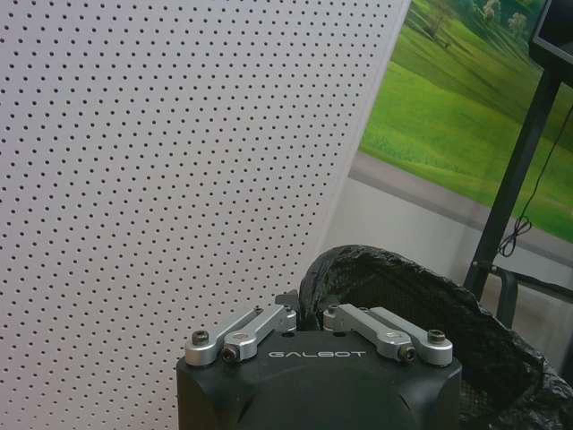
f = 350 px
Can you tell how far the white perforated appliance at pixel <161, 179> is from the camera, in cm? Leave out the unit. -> 46.3
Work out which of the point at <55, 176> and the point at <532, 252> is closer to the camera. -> point at <55, 176>
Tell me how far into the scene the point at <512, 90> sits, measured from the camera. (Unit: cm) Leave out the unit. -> 114.9
